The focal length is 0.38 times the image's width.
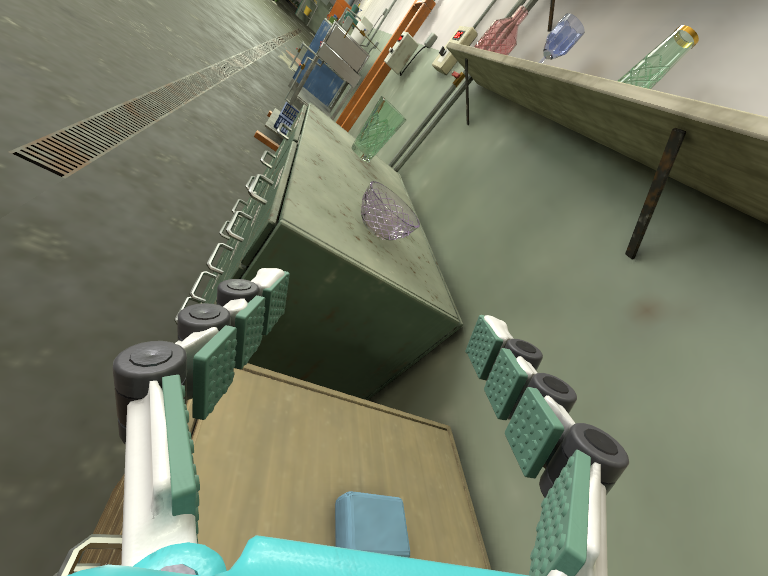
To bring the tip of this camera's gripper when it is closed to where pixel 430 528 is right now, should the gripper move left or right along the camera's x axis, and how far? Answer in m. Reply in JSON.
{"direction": "right", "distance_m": 0.073}

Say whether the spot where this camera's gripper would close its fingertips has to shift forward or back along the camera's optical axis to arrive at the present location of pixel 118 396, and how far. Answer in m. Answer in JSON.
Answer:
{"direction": "back", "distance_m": 0.074}

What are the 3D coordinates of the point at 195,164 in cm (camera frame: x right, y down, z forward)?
(-106.7, -69.9, 179.0)

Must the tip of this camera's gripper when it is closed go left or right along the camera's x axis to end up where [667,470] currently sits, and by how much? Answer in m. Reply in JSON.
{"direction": "right", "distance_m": 0.375}

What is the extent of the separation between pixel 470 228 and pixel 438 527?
0.740m

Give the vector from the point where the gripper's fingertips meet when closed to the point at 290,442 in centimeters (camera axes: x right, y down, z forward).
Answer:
(-12.8, 19.7, 28.7)

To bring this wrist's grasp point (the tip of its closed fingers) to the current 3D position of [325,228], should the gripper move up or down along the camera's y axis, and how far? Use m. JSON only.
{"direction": "up", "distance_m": 0.138}

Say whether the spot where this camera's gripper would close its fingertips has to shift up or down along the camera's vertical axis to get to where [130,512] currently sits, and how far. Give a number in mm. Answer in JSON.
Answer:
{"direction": "down", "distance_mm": 22}

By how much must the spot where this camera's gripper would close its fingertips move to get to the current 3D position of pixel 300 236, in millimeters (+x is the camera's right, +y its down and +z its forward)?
(-150, -110, 424)

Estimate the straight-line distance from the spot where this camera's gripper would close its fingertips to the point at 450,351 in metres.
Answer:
0.693

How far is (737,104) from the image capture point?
53.9 centimetres

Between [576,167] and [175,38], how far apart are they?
145.30 inches

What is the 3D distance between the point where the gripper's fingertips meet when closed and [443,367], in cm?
69.4

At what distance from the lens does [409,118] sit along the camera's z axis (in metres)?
1.811

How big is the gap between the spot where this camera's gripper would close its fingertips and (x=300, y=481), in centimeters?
36.8

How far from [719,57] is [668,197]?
306 millimetres

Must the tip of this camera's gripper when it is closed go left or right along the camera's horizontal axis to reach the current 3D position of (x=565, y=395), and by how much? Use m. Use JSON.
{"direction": "right", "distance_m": 0.062}

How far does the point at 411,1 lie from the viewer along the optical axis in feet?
11.051

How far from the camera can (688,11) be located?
2.267 ft

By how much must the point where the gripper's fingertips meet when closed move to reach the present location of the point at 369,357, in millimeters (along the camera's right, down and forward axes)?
(-37, 166, 681)
